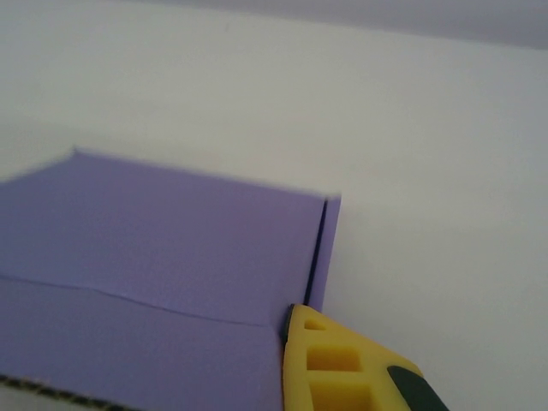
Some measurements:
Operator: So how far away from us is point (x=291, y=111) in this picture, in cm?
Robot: 28.6 cm
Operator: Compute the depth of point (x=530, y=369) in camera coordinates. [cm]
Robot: 15.2 cm
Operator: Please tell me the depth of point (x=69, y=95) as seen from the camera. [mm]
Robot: 296 mm
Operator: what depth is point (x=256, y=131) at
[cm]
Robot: 26.6 cm
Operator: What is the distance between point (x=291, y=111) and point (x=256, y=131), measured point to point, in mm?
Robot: 41 mm
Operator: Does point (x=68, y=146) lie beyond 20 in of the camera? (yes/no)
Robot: no
